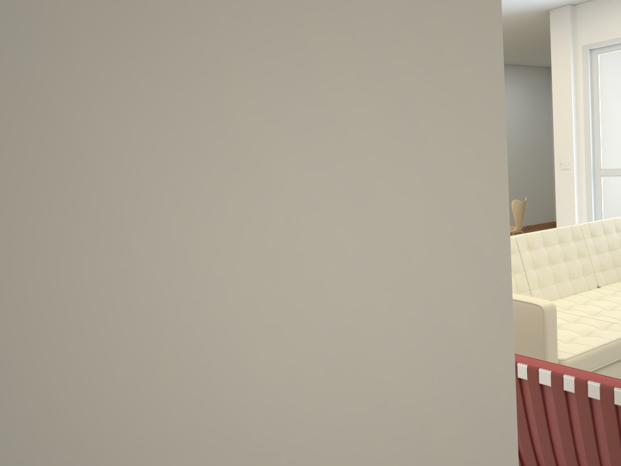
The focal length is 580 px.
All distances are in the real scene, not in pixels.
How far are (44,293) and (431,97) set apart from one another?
0.33m

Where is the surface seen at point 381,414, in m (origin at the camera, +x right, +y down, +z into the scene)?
(0.06, 0.15, 0.48)

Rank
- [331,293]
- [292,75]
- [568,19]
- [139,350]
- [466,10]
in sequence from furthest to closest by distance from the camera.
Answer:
[568,19] → [466,10] → [331,293] → [292,75] → [139,350]

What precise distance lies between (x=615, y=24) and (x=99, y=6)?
7180 mm

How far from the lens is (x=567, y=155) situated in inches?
269

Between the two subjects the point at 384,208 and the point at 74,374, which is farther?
the point at 384,208

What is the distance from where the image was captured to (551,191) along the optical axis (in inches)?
460

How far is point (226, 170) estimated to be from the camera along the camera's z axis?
1.27 ft

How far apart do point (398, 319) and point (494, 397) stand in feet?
0.49

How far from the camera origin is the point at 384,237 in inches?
18.4

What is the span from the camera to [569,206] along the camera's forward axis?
6.88m

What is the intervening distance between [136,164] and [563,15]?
741 centimetres

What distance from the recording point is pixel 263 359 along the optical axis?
41cm

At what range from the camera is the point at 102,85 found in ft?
1.11

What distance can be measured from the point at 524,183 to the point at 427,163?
11.5m

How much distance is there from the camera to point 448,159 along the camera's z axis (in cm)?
50

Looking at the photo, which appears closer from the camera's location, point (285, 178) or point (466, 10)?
point (285, 178)

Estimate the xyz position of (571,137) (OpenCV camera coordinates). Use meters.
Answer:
(3.07, -1.12, 6.74)

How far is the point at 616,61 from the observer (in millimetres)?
6346

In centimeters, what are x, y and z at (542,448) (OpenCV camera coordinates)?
(78, 72, 198)

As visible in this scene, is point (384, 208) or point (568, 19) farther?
point (568, 19)

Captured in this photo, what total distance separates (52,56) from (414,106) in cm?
28

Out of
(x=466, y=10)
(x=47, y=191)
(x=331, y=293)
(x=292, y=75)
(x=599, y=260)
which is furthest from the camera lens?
(x=599, y=260)
